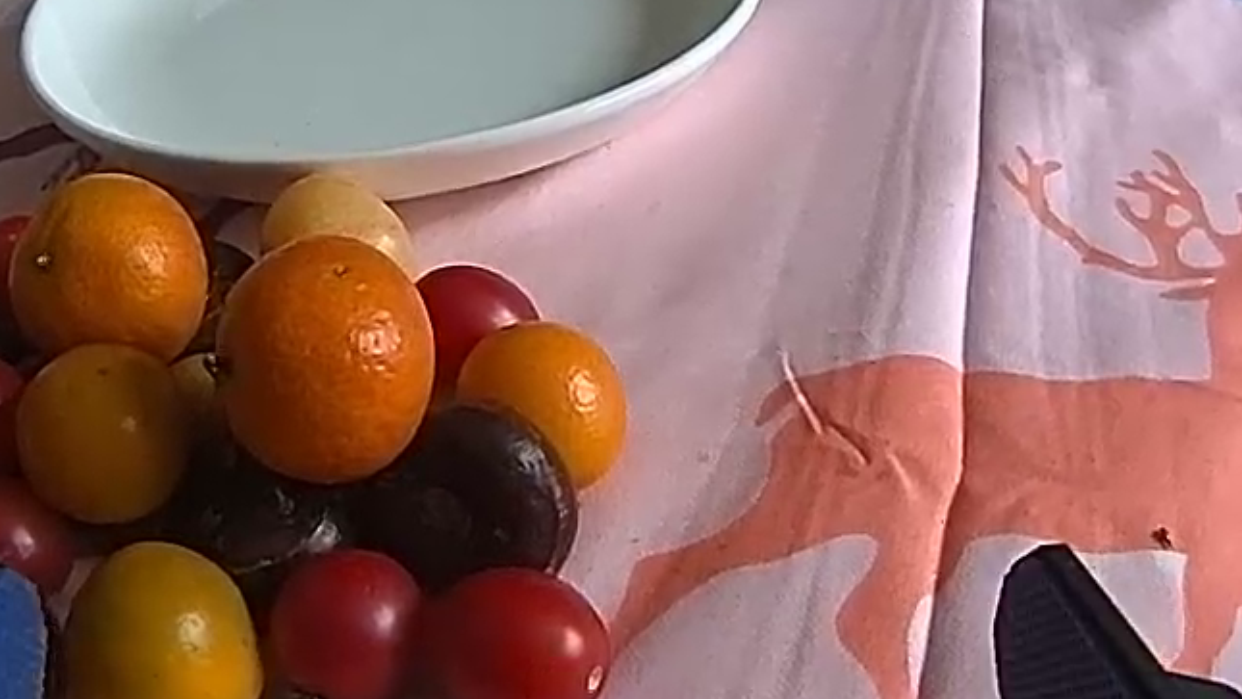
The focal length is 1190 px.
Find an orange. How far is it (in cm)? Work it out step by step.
Position in the image: (320, 328)
Endpoints: (325, 235), (325, 482)
Size in the image = 482 - 235 = 247 px
Physical size ≈ 4.5 cm
Depth = focal length * physical size / size in the image = 1190 * 4.5 / 247 = 21.7 cm
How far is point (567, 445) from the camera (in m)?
0.242
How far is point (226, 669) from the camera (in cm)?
19.5
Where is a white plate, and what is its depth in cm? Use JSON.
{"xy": [416, 16], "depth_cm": 43.1}
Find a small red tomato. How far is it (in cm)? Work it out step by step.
Position in the image: (513, 649)
Endpoints: (424, 651), (609, 651)
Size in the image = 609 - 424 = 185 px
Physical size ≈ 3.2 cm
Depth = focal length * physical size / size in the image = 1190 * 3.2 / 185 = 20.6 cm
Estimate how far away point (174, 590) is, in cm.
19.7
